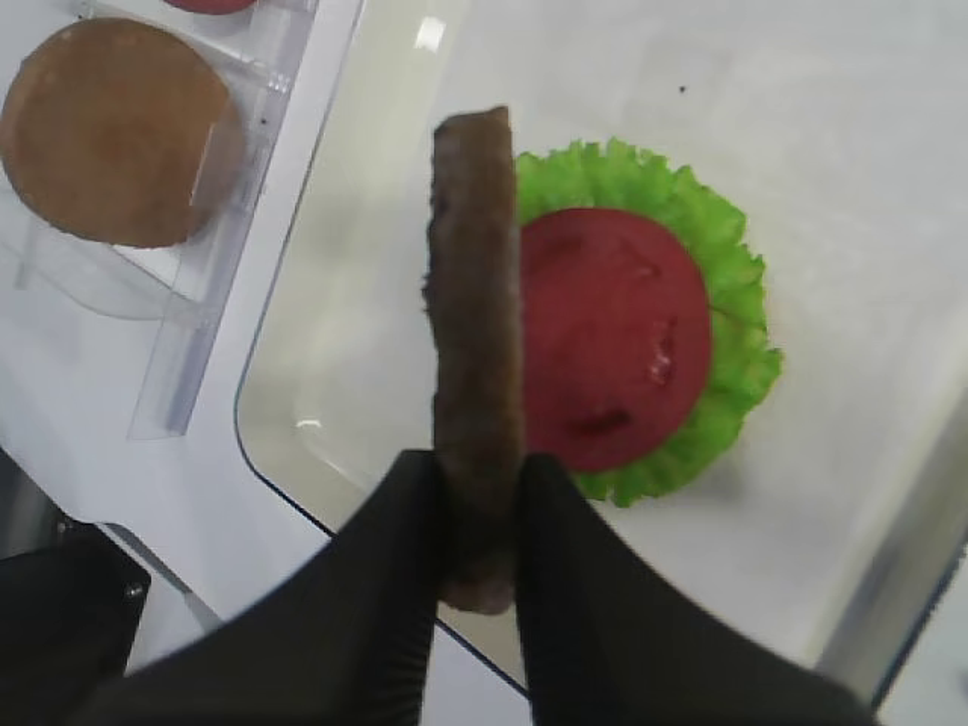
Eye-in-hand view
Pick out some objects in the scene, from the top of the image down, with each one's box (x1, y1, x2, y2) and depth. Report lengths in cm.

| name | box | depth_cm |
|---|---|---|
| clear plastic container | [0, 0, 318, 439] | 33.6 |
| white tray | [239, 0, 968, 664] | 22.1 |
| green lettuce leaf | [517, 139, 782, 507] | 24.2 |
| red tomato slice | [522, 209, 712, 472] | 22.2 |

